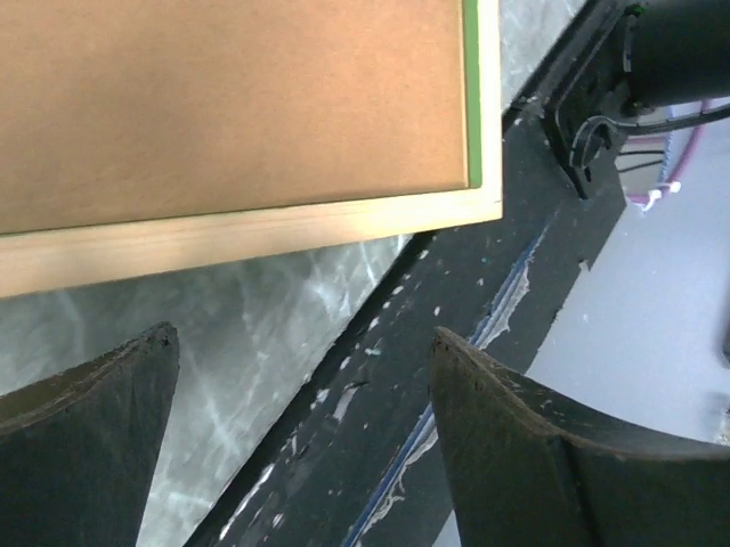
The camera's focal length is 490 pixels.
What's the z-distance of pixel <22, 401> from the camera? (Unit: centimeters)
8.0 centimetres

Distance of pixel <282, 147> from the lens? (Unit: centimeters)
16.7 centimetres

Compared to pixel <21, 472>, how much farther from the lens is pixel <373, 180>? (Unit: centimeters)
12.8 centimetres

